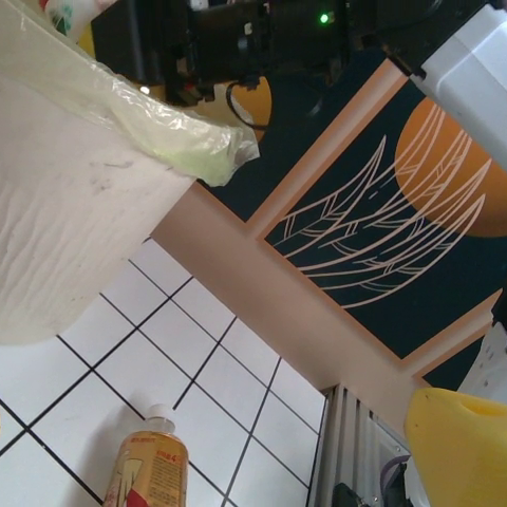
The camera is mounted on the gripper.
Question: After a quarter turn to the left, which edge would the bin at pixel x=18, y=211 be closer to, the top or bottom?
Answer: bottom

Question: Starting from the middle of the photo, should the arm slide right or left to avoid the bin at pixel x=18, y=211?
Answer: right

